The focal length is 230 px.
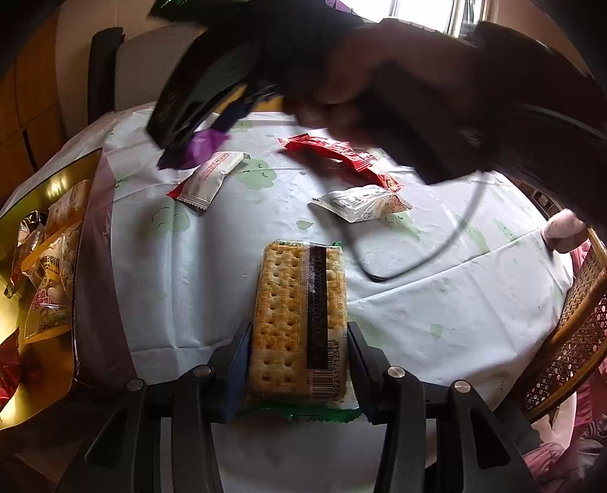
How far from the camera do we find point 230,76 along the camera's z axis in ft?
0.266

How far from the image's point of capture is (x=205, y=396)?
6.4cm

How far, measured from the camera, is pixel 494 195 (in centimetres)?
34.5

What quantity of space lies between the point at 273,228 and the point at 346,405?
0.131 meters

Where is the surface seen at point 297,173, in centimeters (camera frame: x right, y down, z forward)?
(-0.1, -9.8, 23.5)

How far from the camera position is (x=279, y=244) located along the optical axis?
0.447 ft

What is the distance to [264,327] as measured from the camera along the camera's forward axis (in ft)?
0.347

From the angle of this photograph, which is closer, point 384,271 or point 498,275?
point 384,271

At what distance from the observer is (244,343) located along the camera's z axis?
0.096 metres

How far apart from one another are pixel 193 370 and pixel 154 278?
90mm

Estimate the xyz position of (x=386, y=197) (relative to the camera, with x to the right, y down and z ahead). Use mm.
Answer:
(80, -61, 195)

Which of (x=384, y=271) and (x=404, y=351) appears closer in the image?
(x=404, y=351)

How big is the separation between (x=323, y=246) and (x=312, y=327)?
0.165 ft

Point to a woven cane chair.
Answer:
[569,341]

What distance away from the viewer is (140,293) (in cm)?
12.5

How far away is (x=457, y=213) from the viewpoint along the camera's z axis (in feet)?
0.817

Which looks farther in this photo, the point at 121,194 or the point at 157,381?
the point at 121,194

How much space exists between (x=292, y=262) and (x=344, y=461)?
0.111 m
